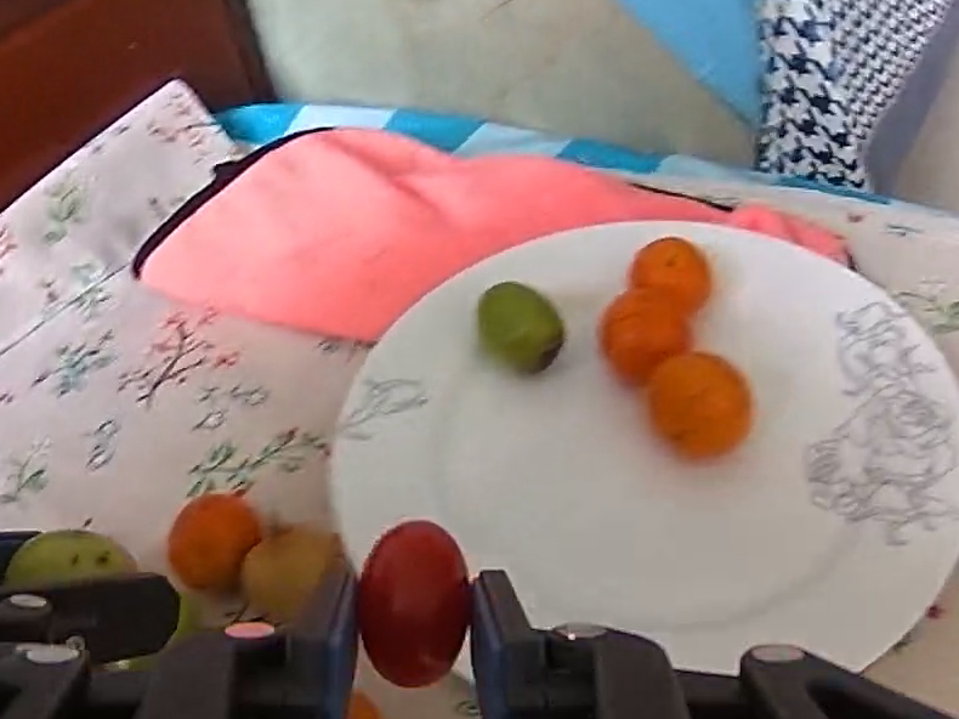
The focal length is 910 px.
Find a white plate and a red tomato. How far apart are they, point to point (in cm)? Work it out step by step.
White plate: pixel (821, 534), depth ~ 24.4 cm
Red tomato: pixel (416, 600), depth ~ 13.8 cm
Gap in the image plane ~ 12.1 cm
Depth gap = 24.4 - 13.8 = 10.6 cm
Straight-line distance = sqrt(gap in the image plane**2 + depth gap**2) = sqrt(12.1**2 + 10.6**2) = 16.1 cm
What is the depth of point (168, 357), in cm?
37.6
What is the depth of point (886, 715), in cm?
7.3
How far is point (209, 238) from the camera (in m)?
0.39
